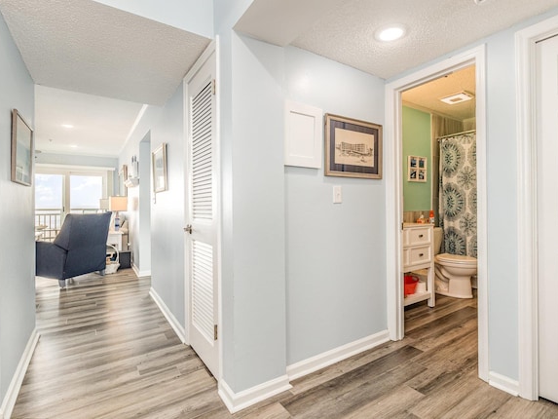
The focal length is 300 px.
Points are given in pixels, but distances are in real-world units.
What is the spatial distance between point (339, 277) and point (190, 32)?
6.02 ft

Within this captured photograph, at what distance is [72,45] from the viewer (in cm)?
187

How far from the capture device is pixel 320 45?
6.30 feet

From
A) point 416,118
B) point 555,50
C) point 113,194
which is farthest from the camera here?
point 113,194

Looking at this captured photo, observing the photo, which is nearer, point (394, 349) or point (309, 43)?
point (309, 43)

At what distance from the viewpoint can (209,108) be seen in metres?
1.95

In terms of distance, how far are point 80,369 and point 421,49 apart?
3.18 meters

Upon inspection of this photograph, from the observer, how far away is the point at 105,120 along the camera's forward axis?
180 inches

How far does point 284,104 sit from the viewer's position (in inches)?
72.7

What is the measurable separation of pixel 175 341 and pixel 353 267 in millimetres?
1592

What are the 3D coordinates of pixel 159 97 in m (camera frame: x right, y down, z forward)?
(-1.14, -1.07, 2.89)

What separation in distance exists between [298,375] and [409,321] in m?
1.43

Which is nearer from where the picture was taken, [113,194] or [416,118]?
[416,118]

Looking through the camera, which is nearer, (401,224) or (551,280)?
(551,280)

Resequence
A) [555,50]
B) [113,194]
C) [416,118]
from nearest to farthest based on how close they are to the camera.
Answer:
[555,50] < [416,118] < [113,194]

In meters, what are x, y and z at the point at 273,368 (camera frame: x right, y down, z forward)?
(-0.03, 0.93, 1.74)

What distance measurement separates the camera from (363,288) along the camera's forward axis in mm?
2276

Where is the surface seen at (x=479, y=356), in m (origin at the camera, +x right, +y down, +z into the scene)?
(1.27, 0.93, 1.83)

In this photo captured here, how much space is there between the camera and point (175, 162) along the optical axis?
2711 millimetres

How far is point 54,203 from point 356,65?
767 cm

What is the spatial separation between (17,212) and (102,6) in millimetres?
1354

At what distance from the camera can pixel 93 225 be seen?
13.7ft

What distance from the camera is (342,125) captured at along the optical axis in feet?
7.01
